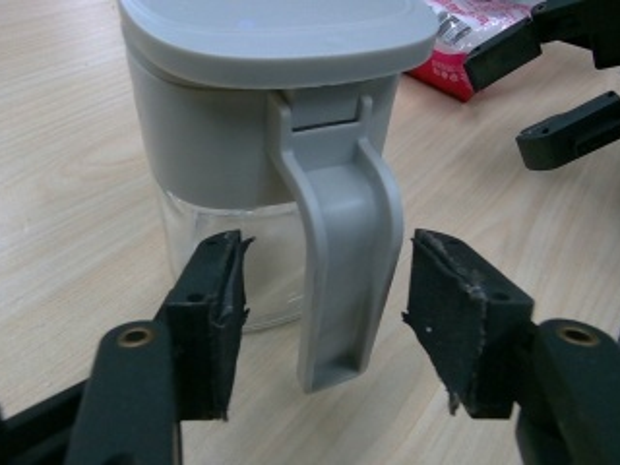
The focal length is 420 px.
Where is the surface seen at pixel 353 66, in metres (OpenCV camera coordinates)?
(0.009, -0.033, 0.085)

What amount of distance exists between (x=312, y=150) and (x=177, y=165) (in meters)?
0.037

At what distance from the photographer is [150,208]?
8.23 inches

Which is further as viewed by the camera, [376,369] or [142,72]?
[376,369]

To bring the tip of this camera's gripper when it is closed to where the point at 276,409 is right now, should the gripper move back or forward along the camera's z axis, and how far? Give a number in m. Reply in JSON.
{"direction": "forward", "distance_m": 0.031}

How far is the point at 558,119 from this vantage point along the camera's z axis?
0.192m

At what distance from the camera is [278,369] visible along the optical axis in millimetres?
156

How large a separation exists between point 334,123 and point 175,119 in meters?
0.038

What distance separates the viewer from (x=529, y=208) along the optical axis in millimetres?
240

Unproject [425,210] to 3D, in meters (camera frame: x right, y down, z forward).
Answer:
(0.062, -0.012, 0.229)

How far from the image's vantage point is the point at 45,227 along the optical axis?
0.193 metres

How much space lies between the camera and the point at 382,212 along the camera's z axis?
98mm

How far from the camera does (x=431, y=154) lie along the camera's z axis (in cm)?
26.8

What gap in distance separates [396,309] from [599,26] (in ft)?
0.634

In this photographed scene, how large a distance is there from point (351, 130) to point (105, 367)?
2.75 inches

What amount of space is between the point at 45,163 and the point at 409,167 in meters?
0.208

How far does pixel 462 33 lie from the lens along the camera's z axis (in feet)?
0.958

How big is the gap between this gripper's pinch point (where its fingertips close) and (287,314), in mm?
64

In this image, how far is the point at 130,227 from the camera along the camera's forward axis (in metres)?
0.199

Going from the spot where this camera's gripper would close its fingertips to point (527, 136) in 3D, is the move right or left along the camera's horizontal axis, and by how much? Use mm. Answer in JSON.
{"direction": "right", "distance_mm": 94}

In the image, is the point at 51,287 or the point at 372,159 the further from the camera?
the point at 51,287

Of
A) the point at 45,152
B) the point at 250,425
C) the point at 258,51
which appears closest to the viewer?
the point at 258,51

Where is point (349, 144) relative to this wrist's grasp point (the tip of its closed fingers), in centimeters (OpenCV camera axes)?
(0.4, -2.8, -1.3)

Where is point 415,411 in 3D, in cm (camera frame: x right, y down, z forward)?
(3.7, 6.4, 15.0)

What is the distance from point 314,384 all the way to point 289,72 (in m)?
0.088

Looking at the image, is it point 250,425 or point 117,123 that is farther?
point 117,123

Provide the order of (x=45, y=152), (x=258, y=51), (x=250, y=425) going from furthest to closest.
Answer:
(x=45, y=152), (x=250, y=425), (x=258, y=51)
